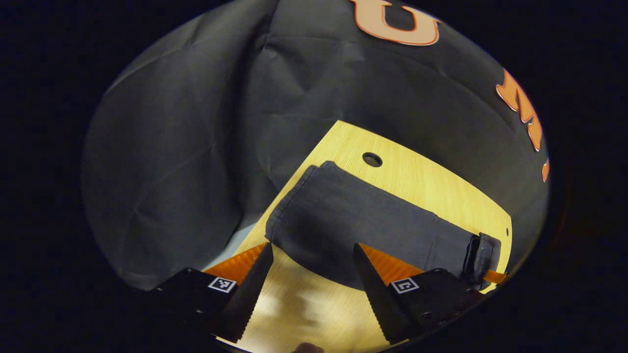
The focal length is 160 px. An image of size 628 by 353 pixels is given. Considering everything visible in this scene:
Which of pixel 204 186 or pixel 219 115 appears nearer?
pixel 219 115

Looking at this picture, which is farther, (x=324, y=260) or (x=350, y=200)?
(x=350, y=200)

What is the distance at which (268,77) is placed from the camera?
0.457 meters

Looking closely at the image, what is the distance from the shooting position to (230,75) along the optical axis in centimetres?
33.1

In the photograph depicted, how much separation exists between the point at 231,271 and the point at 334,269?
0.176 metres

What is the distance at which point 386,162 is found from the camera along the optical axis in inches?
15.88

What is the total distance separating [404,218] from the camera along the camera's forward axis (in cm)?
28.6

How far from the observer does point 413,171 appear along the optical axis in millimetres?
393

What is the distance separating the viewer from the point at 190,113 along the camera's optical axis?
31.1 cm

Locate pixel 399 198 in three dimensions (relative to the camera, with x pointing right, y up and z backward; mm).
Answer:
(199, -49, -320)

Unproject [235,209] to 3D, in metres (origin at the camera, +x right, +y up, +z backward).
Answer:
(-0.397, -0.174, -0.720)

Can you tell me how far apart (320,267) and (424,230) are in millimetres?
245

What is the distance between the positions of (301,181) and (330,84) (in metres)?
0.453

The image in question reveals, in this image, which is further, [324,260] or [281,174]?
[281,174]

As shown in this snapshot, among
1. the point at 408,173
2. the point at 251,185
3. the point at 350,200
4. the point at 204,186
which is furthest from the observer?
the point at 251,185

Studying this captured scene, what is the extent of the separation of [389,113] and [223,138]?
58.4cm

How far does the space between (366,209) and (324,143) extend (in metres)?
0.232

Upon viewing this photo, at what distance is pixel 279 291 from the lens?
176 mm

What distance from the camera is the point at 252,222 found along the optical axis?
0.960m

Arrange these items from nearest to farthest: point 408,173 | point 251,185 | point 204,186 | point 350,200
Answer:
point 350,200, point 408,173, point 204,186, point 251,185

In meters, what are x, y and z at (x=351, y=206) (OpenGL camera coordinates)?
(0.075, -0.060, -0.296)

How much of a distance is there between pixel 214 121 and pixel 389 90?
580 millimetres

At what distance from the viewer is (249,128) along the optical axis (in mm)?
570
